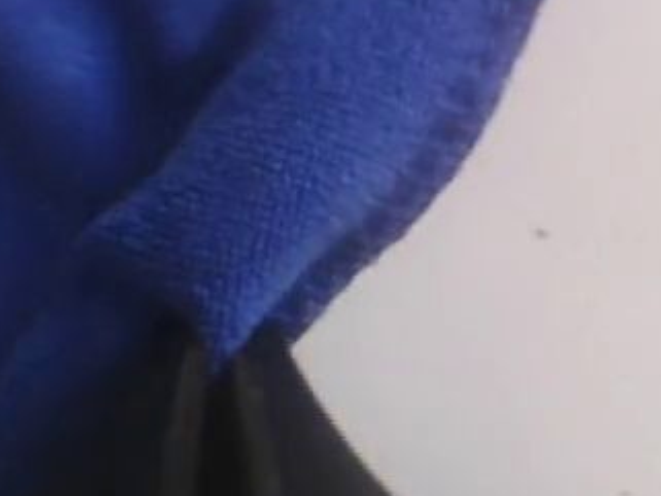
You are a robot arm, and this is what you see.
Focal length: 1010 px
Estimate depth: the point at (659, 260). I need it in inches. 7.2 in.
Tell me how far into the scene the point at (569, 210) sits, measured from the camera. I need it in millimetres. 177 mm.
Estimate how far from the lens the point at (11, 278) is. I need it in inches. 6.0 in.
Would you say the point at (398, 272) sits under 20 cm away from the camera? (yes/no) Yes.
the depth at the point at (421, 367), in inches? 7.0 in.
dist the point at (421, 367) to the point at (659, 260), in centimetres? 4.5 cm.
